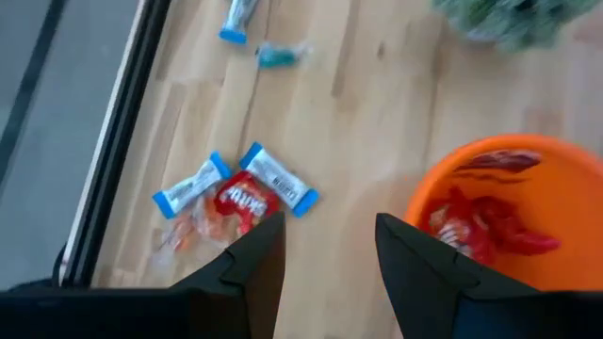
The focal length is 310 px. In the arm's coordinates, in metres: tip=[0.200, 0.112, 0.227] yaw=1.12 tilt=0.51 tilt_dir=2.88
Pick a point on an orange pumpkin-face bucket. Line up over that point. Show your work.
Orange pumpkin-face bucket: at (551, 185)
Where the gripper would land: (335, 220)
Gap right in the picture ≈ 0.175 m
Gap up in the picture ≈ 0.029 m
Picture right, in the arm's axes = (cos(yaw), sin(yaw)) = (cos(1.12), sin(1.12)) = (0.436, 0.900)
Picture up, in the arm's axes = (-sin(yaw), cos(yaw)) = (-0.900, 0.436)
Move = gap right * picture right + gap up * picture up = 0.175 * (0.436, 0.900) + 0.029 * (-0.900, 0.436) = (0.050, 0.170) m
Goal = tip + move = (0.200, 0.112) + (0.050, 0.170) = (0.250, 0.282) m
Distance to move = sqrt(0.050^2 + 0.170^2) = 0.177 m
Lined up before the move (within 0.02 m)? 0.177 >= 0.02, so no
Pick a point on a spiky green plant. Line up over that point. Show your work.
Spiky green plant: at (522, 24)
Where the gripper would land: (335, 220)
Gap right in the picture ≈ 0.165 m
Gap up in the picture ≈ 0.170 m
Picture right, in the arm's axes = (cos(yaw), sin(yaw)) = (cos(1.12), sin(1.12)) = (0.436, 0.900)
Picture up, in the arm's axes = (-sin(yaw), cos(yaw)) = (-0.900, 0.436)
Move = gap right * picture right + gap up * picture up = 0.165 * (0.436, 0.900) + 0.170 * (-0.900, 0.436) = (-0.081, 0.223) m
Goal = tip + move = (0.200, 0.112) + (-0.081, 0.223) = (0.119, 0.335) m
Distance to move = sqrt((-0.081)^2 + 0.223^2) = 0.237 m
Lined up before the move (within 0.02 m)? 0.237 >= 0.02, so no
